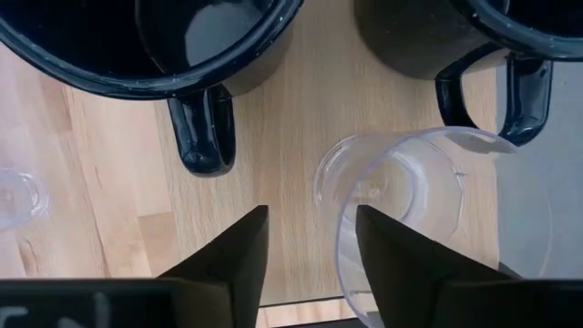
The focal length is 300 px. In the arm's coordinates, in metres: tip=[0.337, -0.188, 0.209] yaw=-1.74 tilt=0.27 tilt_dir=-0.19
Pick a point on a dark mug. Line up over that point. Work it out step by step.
Dark mug: at (225, 56)
Going straight down, the gripper lands at: (307, 186)
Gap right in the image ≈ -0.028 m
Gap up in the image ≈ 0.050 m
Image right, in the arm's axes = (cos(yaw), sin(yaw)) = (cos(-1.74), sin(-1.74)) = (-0.168, -0.986)
Image up, in the arm's axes = (-sin(yaw), cos(yaw)) = (0.986, -0.168)
Move = gap right × image right + gap up × image up = -0.028 × (-0.168, -0.986) + 0.050 × (0.986, -0.168) = (0.054, 0.019) m
Target = tip + move = (0.337, -0.188) + (0.054, 0.019) = (0.391, -0.169) m
Length of the move = √(0.054² + 0.019²) = 0.057 m
Lined up to begin with (within 0.02 m)? 0.057 ≥ 0.02, so no
